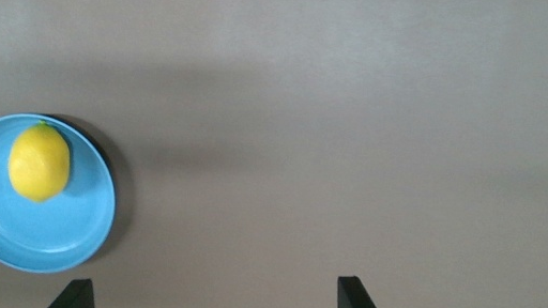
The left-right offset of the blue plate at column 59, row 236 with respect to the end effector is twenty-two centimetres to the left.
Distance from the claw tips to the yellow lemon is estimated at thirty-six centimetres.
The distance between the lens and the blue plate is fifty-two centimetres.
